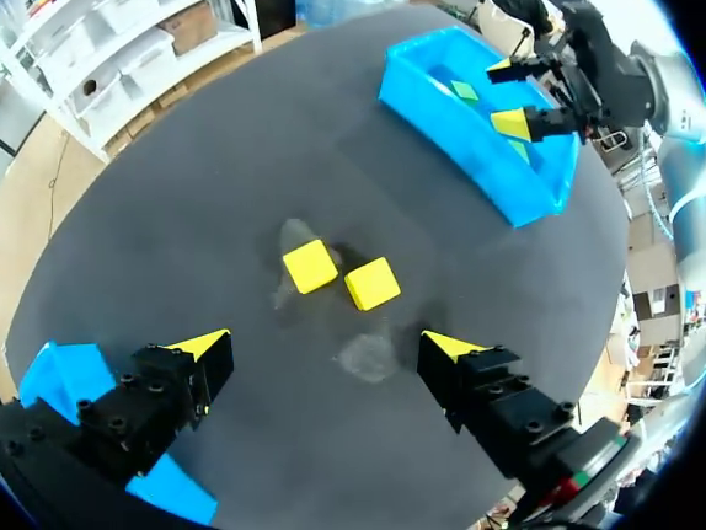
(1) Tell me the distance between the camera and the yellow cube located at 310,266. Answer in millimeters. Return JSON.
Solution: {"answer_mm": 184}
(2) Judging by the image, how wide do you think the yellow cube located at 310,266 is? Answer in millimeters. Return JSON.
Solution: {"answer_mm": 31}
